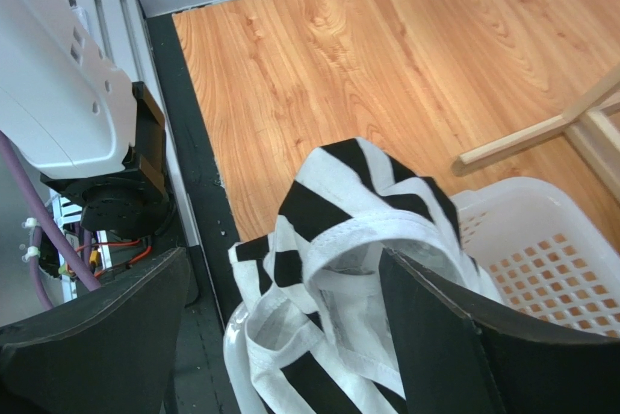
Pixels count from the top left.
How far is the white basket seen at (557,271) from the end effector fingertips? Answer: Looks like 25.1 centimeters.
